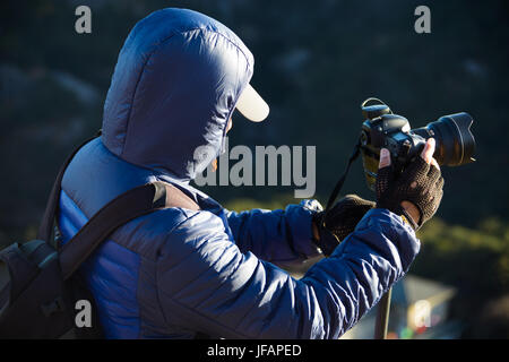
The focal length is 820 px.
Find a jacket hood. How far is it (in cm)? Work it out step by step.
Position in the image: (174, 92)
Opposite edges: (145, 166), (204, 15)
Size in the image = sqrt((204 - 145)^2 + (166 - 15)^2) = 162 px
Real size: about 29.4 cm
Depth = focal length * real size / size in the image = 820 * 29.4 / 162 = 148.8 cm
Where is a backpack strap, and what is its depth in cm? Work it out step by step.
Position in the image: (108, 216)
Opposite edges: (39, 239), (179, 189)
Size in the image = sqrt((179 - 39)^2 + (239 - 189)^2) = 149 px
Real size: about 25.8 cm
Depth = focal length * real size / size in the image = 820 * 25.8 / 149 = 142.0 cm
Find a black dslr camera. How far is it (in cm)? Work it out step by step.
Position in the image: (412, 138)
Opposite edges: (361, 137), (474, 140)
Size in the image = sqrt((474 - 361)^2 + (140 - 137)^2) = 113 px
Real size: about 24.7 cm
Depth = focal length * real size / size in the image = 820 * 24.7 / 113 = 179.2 cm
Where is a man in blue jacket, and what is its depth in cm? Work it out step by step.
Position in the image: (217, 240)
Opposite edges: (105, 114), (360, 315)
Size in the image = sqrt((360 - 105)^2 + (315 - 114)^2) = 325 px
Real size: about 58.0 cm
Depth = focal length * real size / size in the image = 820 * 58.0 / 325 = 146.3 cm
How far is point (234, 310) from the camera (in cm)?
139.8
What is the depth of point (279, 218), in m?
1.884
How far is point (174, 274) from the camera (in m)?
1.376
